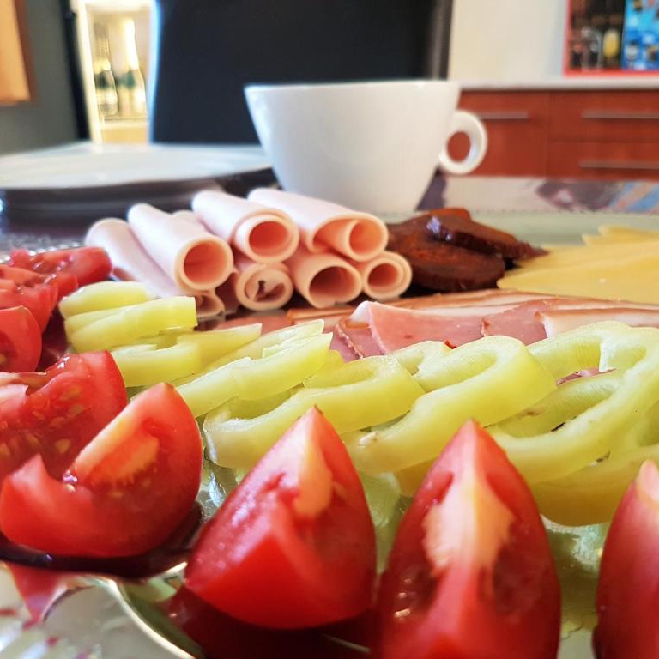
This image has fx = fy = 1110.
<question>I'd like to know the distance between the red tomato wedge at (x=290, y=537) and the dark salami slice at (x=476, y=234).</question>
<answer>Approximately 22.5 cm</answer>
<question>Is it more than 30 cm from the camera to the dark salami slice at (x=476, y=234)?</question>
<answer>Yes</answer>
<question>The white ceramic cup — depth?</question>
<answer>Approximately 53.1 cm</answer>
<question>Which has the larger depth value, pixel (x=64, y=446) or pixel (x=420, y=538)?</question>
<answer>Pixel (x=64, y=446)</answer>
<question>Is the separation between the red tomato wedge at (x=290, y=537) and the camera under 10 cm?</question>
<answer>No</answer>
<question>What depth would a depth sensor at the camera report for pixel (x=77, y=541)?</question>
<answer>Approximately 27.2 cm</answer>
